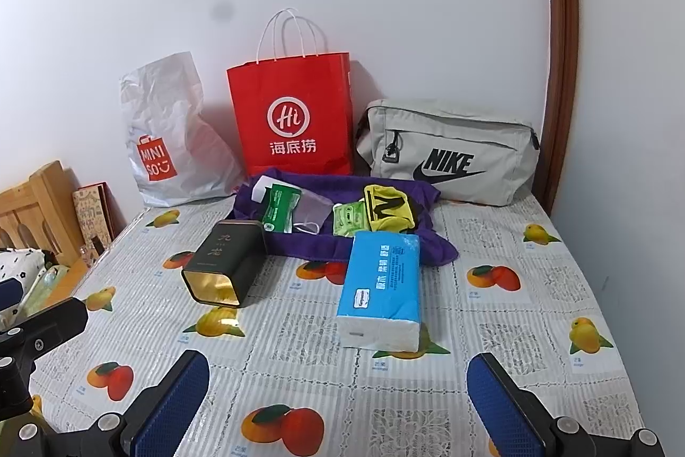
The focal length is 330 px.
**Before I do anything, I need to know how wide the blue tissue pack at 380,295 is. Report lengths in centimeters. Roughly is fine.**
approximately 8 cm

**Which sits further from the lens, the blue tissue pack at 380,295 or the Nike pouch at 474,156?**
the Nike pouch

